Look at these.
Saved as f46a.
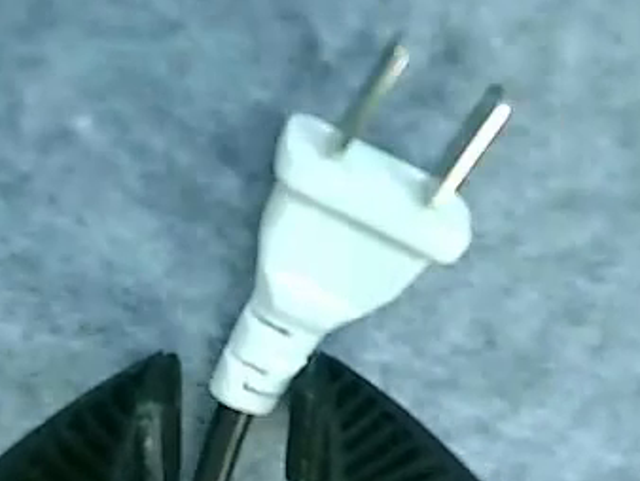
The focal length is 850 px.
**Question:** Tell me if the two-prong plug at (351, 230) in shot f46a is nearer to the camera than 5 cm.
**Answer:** No

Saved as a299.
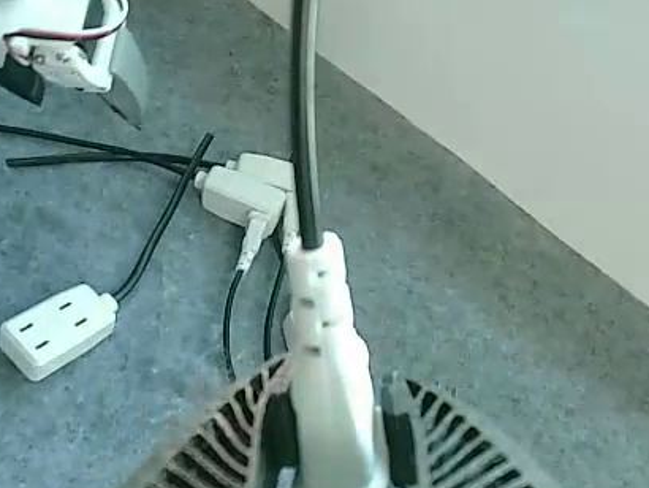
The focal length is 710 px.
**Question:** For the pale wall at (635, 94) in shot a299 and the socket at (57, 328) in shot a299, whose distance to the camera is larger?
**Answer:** The pale wall

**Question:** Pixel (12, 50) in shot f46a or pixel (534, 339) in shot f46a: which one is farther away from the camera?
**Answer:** Pixel (534, 339) in shot f46a

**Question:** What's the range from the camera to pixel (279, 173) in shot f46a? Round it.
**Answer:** About 10 cm

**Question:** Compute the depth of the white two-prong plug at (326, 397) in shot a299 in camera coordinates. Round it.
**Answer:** About 11 cm

